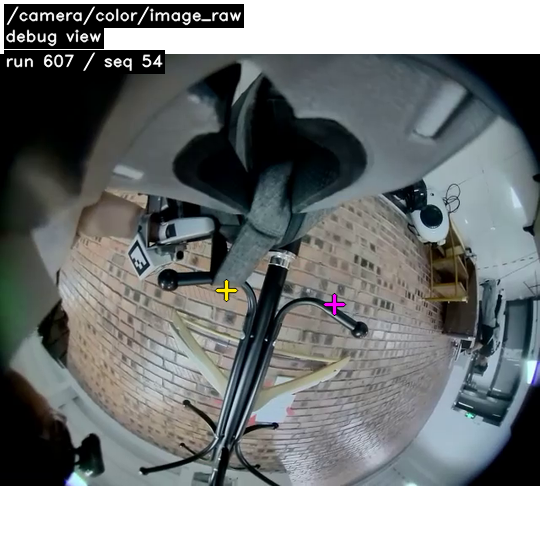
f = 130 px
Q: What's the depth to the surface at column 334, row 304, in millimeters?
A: 540
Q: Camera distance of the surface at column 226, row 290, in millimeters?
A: 480
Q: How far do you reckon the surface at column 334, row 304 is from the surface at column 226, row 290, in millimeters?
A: 476
